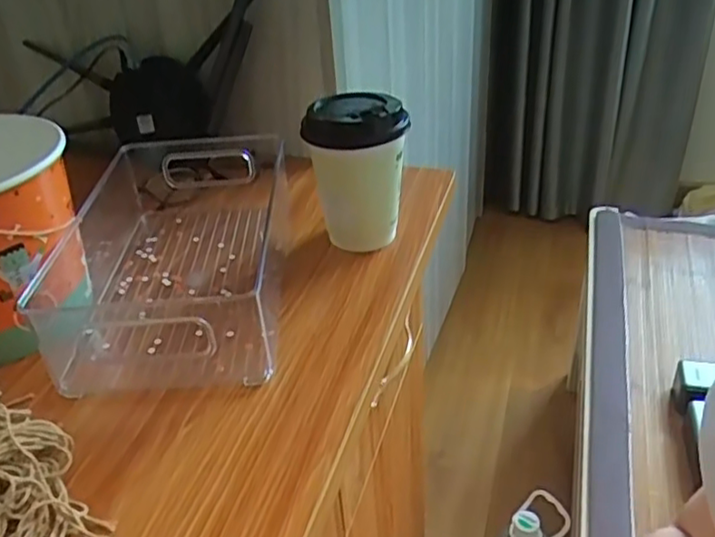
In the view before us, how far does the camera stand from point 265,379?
43.8 cm

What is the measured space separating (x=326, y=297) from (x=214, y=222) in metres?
0.150

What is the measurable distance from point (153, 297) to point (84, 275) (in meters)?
0.058

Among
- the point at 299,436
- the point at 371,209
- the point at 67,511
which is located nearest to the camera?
the point at 67,511

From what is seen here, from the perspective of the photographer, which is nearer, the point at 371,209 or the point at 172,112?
the point at 371,209

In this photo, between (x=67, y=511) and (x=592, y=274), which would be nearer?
(x=67, y=511)

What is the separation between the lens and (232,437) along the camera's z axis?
40.3cm

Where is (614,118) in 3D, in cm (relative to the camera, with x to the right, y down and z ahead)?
(55.3, -32.3, 139.6)

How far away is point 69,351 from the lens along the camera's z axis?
465mm

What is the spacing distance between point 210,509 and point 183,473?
0.034 meters

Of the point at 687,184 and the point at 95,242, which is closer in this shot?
the point at 95,242

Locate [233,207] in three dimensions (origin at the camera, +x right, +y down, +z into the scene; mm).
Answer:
(-122, -60, 639)

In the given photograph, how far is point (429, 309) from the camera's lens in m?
1.459

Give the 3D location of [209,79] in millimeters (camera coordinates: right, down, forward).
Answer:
(-158, -201, 691)

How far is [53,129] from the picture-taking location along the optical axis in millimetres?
482

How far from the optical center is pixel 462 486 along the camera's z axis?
1.446m

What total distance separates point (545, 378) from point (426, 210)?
963 mm

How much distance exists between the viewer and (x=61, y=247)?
482mm

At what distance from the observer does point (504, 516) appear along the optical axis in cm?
150.8

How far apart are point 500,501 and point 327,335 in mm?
1174

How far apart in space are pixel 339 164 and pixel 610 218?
2.675ft

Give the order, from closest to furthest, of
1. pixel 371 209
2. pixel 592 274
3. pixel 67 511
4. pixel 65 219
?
pixel 67 511 → pixel 65 219 → pixel 371 209 → pixel 592 274

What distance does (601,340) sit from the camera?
1318mm
